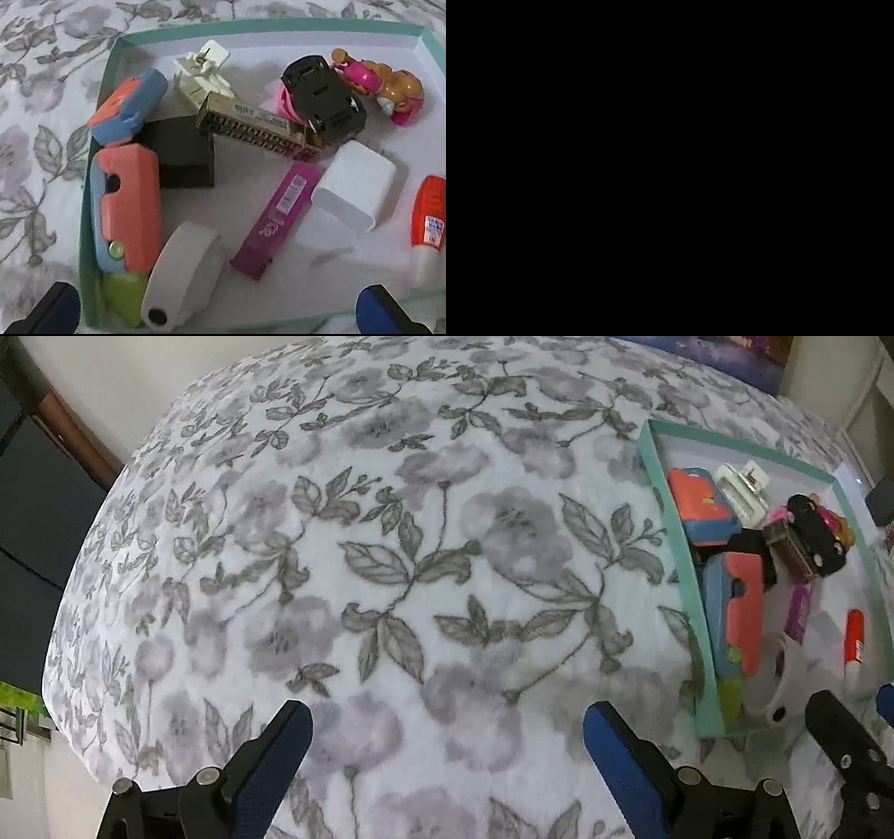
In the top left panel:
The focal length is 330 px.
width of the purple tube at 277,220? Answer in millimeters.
Around 21 mm.
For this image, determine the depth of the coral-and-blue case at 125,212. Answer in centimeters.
Around 17.4 cm.
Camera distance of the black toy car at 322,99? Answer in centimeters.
Around 19.5 cm.
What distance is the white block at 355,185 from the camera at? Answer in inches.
Around 7.1 in.
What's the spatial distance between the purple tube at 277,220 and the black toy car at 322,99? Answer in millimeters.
Around 81 mm.
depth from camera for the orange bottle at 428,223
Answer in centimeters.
Around 17.5 cm.
